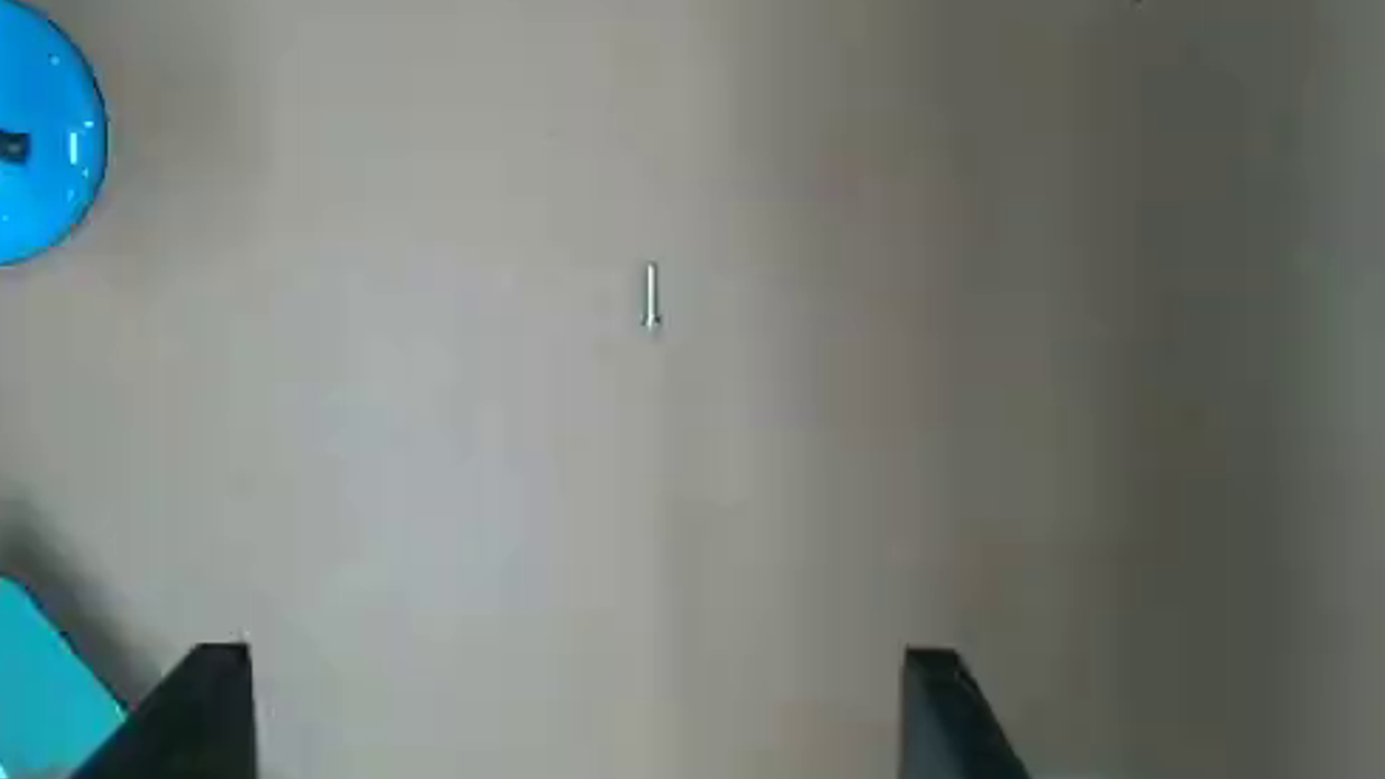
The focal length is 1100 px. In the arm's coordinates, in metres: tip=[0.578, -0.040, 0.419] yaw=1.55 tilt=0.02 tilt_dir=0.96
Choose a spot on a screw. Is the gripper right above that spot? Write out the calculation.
Screw: pixel (652, 298)
Spot straight below the gripper: (629, 295)
Gap right in the picture ~ 0.012 m
Gap up in the picture ~ -0.003 m
Picture right, in the arm's axes = (cos(yaw), sin(yaw)) = (cos(1.55), sin(1.55)) = (0.021, 1.000)
Picture up, in the arm's axes = (-sin(yaw), cos(yaw)) = (-1.000, 0.021)
Move = gap right * picture right + gap up * picture up = 0.012 * (0.021, 1.000) + (-0.003) * (-1.000, 0.021) = (0.003, 0.012) m
Target = tip + move = (0.578, -0.040) + (0.003, 0.012) = (0.581, -0.028) m
Length of the move = sqrt(0.003**2 + 0.012**2) = 0.012 m
Lined up (within 0.02 m)? 0.012 < 0.02, so yes
